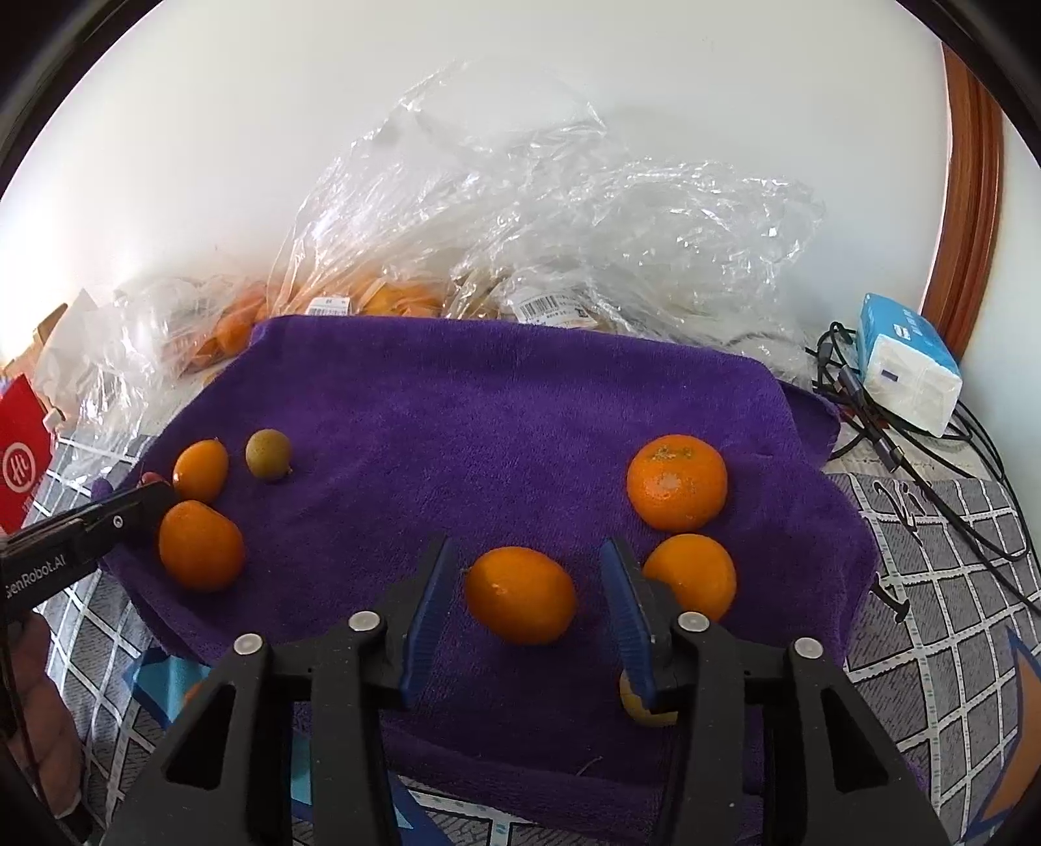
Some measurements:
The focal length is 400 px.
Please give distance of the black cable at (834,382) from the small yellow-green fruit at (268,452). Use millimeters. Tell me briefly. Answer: The distance is about 373 millimeters.
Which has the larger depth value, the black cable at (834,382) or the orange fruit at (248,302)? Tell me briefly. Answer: It would be the orange fruit.
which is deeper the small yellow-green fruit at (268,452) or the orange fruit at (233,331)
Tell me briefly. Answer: The orange fruit lies farther out.
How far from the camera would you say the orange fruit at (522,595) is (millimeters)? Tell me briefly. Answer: Around 101 millimeters.
